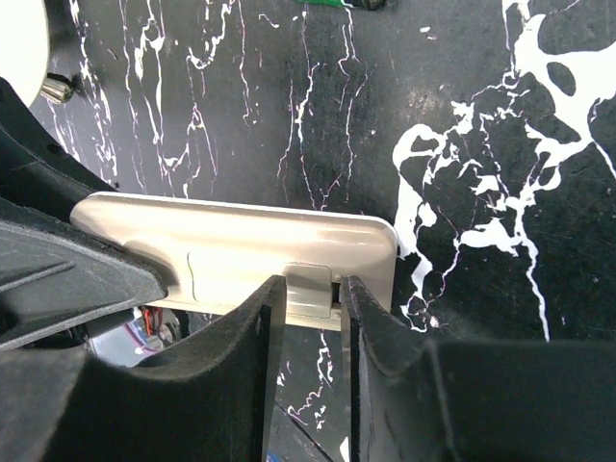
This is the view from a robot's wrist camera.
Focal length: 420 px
Question: Tell me how far into the scene the spot at pixel [376, 136] sits, measured from the camera.
A) 6.6 centimetres
B) 10.0 centimetres
C) 15.1 centimetres
D) 22.8 centimetres
Answer: C

Question: Tell me how far into the scene the spot at pixel [470, 138] sits, measured from the camera.
A) 12.4 centimetres
B) 6.2 centimetres
Answer: A

Question: Tell me how far into the scene the spot at pixel [325, 313] sits, measured from the camera.
A) 15.7 centimetres
B) 10.5 centimetres
Answer: A

Question: Tell me how far into the scene the spot at pixel [263, 367] sits, measured from the camera.
A) 12.3 centimetres
B) 18.4 centimetres
Answer: A

Question: Tell me how far into the scene the spot at pixel [236, 119] sits, measured from the camera.
A) 33.7 centimetres
B) 21.5 centimetres
Answer: B

Question: Tell me how far into the scene the spot at pixel [295, 112] sits, measured from the camera.
A) 17.9 centimetres
B) 26.2 centimetres
Answer: A

Question: Determine whether the spot at pixel [591, 178] is located at a distance greater than 20 centimetres from the camera.
A) Yes
B) No
Answer: B

Question: How far apart, point to point, are the spot at pixel [591, 178] and the spot at pixel [295, 112]?
A) 6.7 centimetres
B) 11.5 centimetres
Answer: B

